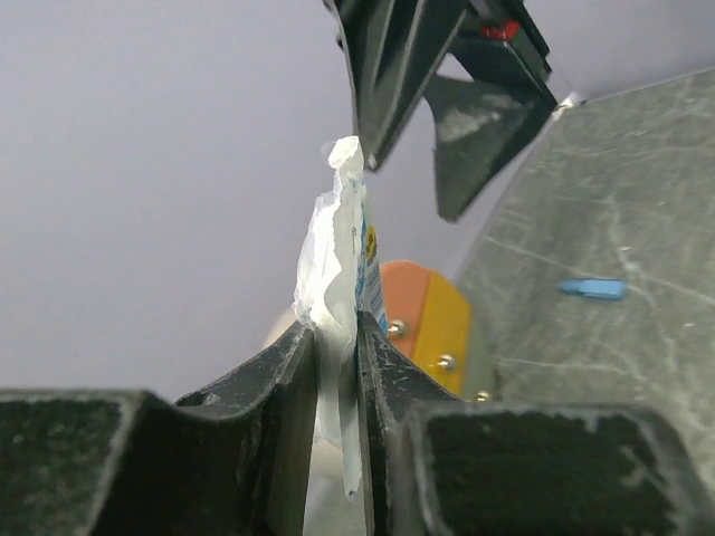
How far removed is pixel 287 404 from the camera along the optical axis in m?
0.075

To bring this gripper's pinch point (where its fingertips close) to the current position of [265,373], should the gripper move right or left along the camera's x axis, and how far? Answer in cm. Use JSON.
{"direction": "left", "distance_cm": 2.0}

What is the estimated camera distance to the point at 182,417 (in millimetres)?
38

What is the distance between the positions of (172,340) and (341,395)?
19.06 inches

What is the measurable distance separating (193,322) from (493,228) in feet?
1.722

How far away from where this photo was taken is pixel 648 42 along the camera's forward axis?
0.726 metres

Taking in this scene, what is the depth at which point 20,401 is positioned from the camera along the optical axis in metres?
0.034

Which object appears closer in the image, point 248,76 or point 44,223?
point 44,223

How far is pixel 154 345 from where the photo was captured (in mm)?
549

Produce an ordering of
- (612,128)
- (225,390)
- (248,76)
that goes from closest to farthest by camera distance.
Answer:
(225,390)
(248,76)
(612,128)

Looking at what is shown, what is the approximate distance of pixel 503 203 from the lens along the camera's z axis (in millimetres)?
808

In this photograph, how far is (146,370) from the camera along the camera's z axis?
1.796 ft

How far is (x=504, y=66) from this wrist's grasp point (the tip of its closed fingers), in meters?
0.155

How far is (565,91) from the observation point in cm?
88.9

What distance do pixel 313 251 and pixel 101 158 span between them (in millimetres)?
477

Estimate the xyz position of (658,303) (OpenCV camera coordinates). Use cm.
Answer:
(33.7, 3.6, 48.3)

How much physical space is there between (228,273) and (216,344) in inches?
3.84

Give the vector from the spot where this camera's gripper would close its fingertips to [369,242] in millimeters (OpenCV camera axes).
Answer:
(3, -29, 4)

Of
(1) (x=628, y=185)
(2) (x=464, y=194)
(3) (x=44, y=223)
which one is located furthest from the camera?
(1) (x=628, y=185)

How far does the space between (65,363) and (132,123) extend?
0.961 ft

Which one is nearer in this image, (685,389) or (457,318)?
(685,389)

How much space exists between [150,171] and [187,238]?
9.1 centimetres

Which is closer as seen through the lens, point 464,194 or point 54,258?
point 464,194

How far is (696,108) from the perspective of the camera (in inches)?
24.46

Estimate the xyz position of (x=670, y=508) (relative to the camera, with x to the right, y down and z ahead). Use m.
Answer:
(0.021, 0.016, 0.029)

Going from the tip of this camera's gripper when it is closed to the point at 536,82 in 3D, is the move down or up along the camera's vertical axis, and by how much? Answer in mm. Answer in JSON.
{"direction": "up", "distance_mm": 113}

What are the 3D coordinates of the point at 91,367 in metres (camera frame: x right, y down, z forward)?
(-0.316, 0.116, 0.517)
